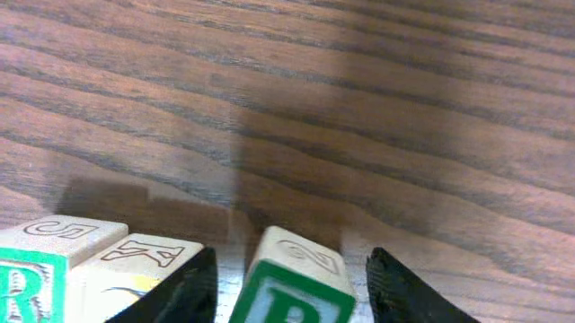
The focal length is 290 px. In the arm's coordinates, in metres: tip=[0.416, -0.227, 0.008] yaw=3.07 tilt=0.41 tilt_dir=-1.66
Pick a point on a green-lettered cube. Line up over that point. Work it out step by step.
Green-lettered cube: pixel (286, 301)
Where the gripper would land: (286, 264)
Gap right in the picture ≈ 0.000 m
Gap up in the picture ≈ -0.003 m
Picture right, in the arm's axes = (cos(yaw), sin(yaw)) = (cos(3.07), sin(3.07)) = (-0.997, 0.072)
Picture up, in the arm's axes = (-sin(yaw), cos(yaw)) = (-0.072, -0.997)
Move = gap right × picture right + gap up × picture up = 0.000 × (-0.997, 0.072) + (-0.003) × (-0.072, -0.997) = (0.000, 0.003) m
Target = tip + move = (0.416, -0.227) + (0.000, 0.003) = (0.416, -0.224) m
Distance to move = √(0.000² + 0.003²) = 0.003 m
Lined up to begin with (within 0.02 m)? 0.003 < 0.02, so yes
